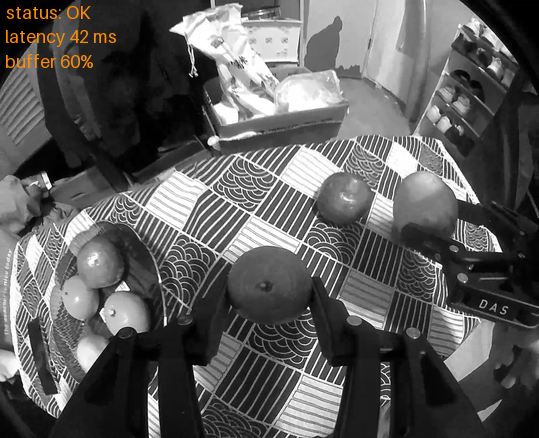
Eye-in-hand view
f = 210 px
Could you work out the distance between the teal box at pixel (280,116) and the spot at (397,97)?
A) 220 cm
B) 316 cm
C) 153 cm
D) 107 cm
C
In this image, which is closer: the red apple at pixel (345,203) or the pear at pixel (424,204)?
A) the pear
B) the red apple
A
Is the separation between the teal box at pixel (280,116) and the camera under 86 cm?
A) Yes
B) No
A
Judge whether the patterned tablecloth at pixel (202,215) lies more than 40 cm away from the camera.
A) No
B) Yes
A
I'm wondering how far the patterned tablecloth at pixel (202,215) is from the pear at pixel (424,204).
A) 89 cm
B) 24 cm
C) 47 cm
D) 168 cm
B
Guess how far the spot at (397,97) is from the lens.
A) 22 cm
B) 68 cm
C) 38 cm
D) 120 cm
D
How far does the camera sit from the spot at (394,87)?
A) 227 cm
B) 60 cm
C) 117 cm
C
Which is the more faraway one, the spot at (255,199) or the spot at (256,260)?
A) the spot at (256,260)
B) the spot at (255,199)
B
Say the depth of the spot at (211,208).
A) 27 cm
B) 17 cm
A
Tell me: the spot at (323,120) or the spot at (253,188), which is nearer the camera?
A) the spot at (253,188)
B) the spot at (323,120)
A
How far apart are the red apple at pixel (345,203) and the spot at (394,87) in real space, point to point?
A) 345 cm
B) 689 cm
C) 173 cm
C
